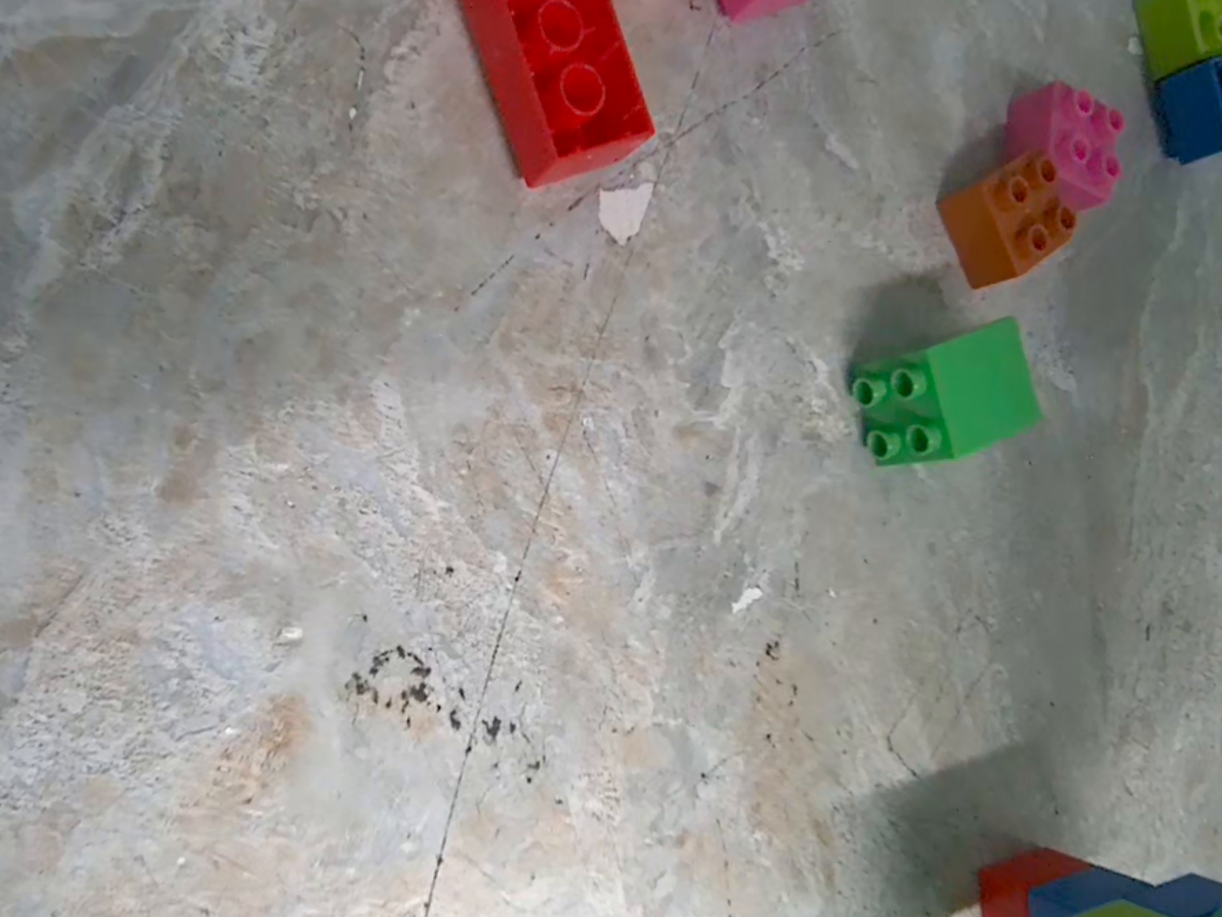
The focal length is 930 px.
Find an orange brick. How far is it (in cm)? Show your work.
Location: (1009, 220)
Opposite edges: (954, 244), (1059, 199)
Span in the image = √((1059 − 954)² + (244 − 199)²) = 114 px
Real span ≈ 3.8 cm
Distance = focal length × real span / span in the image = 930 × 3.8 / 114 = 31.0 cm
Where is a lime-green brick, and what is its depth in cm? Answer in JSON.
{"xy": [1202, 25], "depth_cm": 35.8}
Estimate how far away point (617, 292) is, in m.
0.266
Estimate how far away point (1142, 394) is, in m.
0.359
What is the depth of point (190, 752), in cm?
21.0
